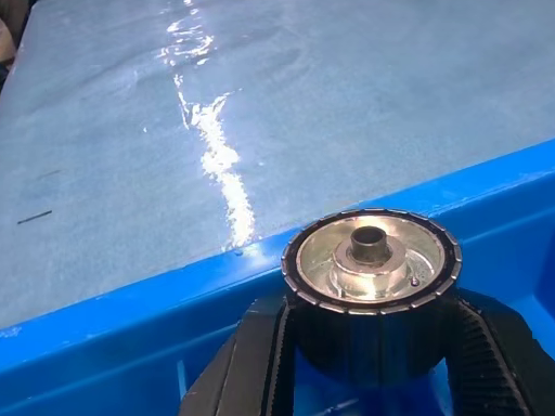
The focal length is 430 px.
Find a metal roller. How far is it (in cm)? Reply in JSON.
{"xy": [371, 274], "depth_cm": 8.5}
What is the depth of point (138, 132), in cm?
31.2
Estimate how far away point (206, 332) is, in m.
0.12
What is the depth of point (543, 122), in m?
0.25
